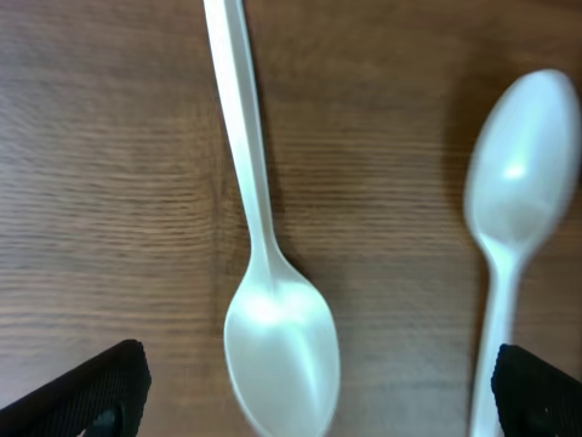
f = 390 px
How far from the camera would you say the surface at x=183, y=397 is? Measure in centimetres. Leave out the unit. 13.9
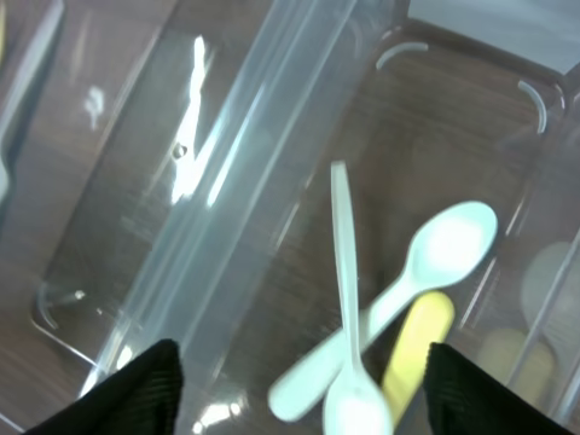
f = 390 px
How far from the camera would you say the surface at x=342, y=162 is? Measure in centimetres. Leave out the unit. 23.3
